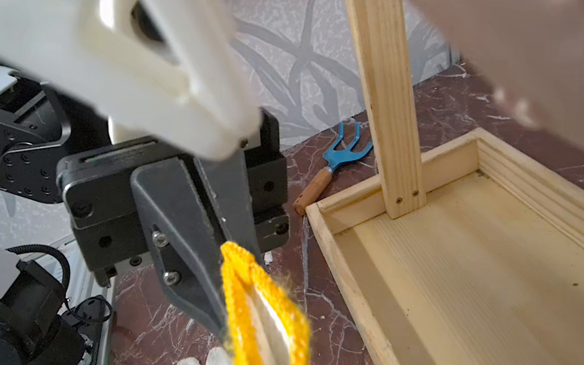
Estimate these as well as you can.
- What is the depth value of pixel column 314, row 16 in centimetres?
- 67.1 cm
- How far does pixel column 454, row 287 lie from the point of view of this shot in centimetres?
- 38.6 cm
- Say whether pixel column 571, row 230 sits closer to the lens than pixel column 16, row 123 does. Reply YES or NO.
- NO
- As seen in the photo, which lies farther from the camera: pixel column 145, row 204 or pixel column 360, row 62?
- Pixel column 360, row 62
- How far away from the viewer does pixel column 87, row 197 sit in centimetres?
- 14.3 cm
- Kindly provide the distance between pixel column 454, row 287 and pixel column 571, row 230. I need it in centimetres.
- 12.1 cm
